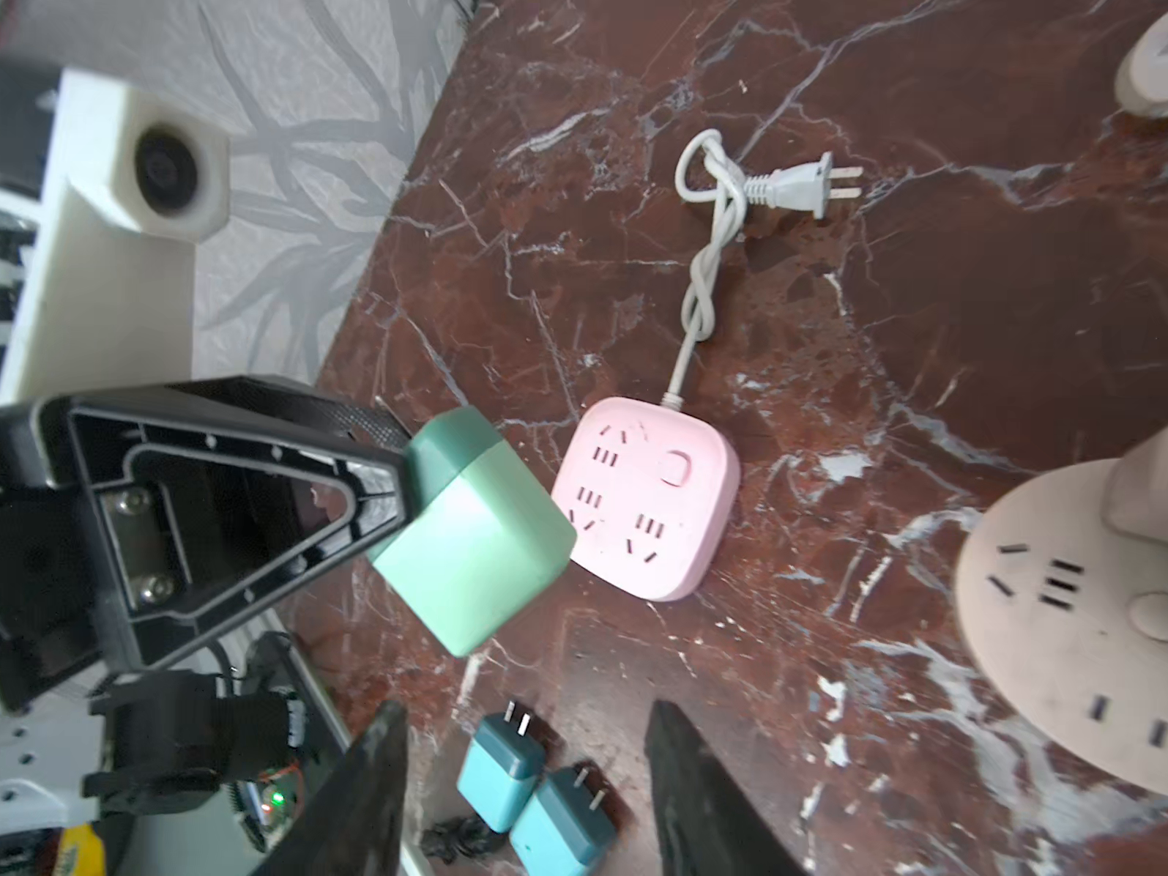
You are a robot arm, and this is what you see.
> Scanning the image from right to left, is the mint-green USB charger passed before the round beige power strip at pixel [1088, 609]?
no
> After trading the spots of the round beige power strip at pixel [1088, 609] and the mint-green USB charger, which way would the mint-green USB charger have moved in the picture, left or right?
right
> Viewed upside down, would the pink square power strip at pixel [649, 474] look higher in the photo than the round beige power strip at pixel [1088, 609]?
no
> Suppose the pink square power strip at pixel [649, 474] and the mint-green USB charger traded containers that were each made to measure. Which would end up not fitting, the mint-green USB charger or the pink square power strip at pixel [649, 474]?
the pink square power strip
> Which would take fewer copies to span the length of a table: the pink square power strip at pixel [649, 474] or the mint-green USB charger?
the pink square power strip
